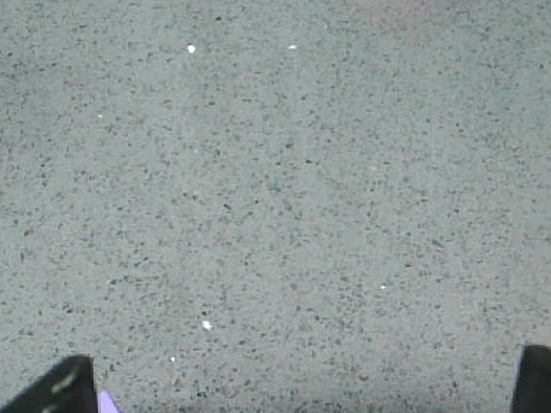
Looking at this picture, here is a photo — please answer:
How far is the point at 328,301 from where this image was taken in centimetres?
32.4

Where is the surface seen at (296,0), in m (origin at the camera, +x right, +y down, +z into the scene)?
(0.013, -0.125, 0.426)

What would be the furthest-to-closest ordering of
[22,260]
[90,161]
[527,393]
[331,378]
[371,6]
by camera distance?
[371,6] → [90,161] → [22,260] → [331,378] → [527,393]

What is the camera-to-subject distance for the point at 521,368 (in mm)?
104

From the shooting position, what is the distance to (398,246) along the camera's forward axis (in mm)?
339

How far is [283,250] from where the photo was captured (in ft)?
1.11

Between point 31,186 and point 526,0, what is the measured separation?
307mm

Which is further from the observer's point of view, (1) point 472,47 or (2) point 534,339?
(1) point 472,47

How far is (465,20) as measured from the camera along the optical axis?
41.7 cm

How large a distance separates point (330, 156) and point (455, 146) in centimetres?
6.7

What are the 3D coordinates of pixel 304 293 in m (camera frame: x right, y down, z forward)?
(0.014, 0.041, 0.327)

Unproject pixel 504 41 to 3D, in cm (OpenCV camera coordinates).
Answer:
(13.5, -9.7, 40.9)

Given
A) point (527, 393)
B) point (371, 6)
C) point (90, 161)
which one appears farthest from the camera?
point (371, 6)

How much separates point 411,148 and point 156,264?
0.14 metres

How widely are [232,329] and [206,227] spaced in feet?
0.18

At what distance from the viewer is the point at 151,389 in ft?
1.00

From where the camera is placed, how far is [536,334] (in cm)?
31.6

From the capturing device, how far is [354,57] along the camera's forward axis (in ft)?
1.32

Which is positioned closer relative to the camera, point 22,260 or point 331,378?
point 331,378

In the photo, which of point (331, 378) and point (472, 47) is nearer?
point (331, 378)

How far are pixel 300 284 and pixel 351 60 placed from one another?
0.473 ft

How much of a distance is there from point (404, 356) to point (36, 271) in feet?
0.57

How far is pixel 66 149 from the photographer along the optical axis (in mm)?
369
